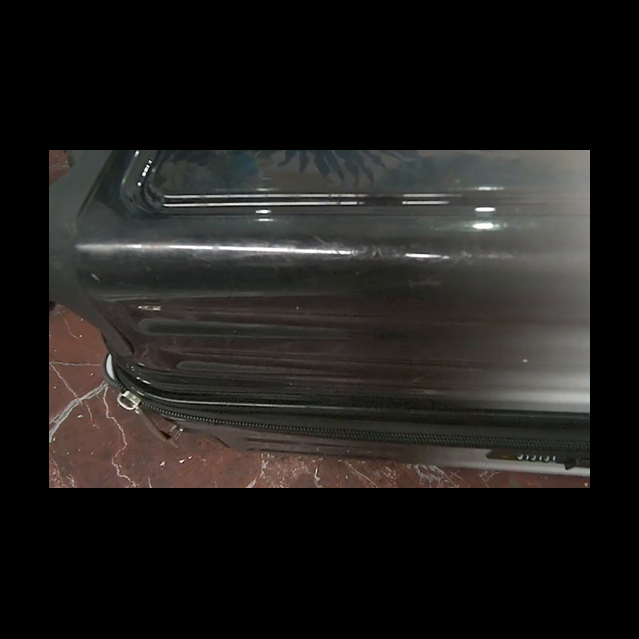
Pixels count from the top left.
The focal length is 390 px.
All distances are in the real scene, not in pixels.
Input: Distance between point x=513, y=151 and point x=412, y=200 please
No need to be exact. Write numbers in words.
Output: four centimetres
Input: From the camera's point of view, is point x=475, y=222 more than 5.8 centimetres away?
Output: yes
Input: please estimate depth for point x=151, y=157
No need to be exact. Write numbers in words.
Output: fifteen centimetres
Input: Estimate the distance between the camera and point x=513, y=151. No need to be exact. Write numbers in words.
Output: twelve centimetres
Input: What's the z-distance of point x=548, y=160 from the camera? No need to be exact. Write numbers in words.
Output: eleven centimetres
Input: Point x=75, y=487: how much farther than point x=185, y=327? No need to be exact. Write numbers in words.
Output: seventeen centimetres
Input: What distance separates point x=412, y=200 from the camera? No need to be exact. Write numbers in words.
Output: twelve centimetres
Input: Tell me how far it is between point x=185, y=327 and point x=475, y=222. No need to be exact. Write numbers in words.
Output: eleven centimetres
